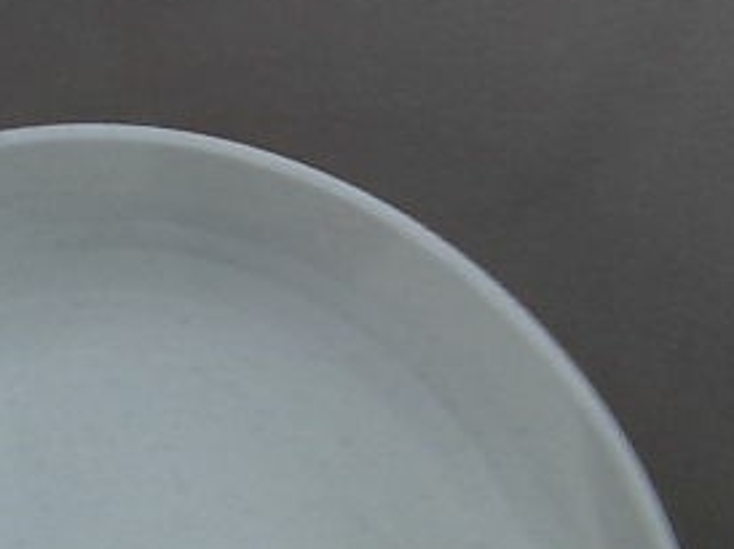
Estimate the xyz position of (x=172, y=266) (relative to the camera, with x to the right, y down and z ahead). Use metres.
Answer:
(-0.036, -0.002, 0.229)

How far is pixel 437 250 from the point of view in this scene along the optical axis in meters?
0.212

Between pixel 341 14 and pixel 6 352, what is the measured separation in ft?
0.300

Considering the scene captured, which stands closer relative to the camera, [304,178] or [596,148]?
[304,178]

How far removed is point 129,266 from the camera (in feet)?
0.750

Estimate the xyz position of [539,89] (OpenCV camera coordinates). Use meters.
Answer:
(0.032, -0.035, 0.240)

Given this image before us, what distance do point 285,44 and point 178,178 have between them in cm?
4.0

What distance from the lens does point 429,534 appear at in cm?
22.4

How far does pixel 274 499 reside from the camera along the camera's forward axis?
0.226 metres

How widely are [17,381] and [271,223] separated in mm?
58

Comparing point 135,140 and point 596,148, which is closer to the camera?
point 135,140

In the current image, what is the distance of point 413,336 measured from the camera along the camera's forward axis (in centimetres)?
22.2

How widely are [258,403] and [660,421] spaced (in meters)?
0.073

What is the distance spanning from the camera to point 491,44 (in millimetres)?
242

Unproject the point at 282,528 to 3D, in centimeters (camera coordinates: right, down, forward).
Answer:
(-1.5, 4.7, 22.5)

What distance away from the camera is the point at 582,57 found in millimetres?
241

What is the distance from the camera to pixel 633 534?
208 millimetres

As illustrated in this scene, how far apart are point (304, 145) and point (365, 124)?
0.041 feet

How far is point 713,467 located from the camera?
0.231 meters

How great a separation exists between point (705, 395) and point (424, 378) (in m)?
0.051
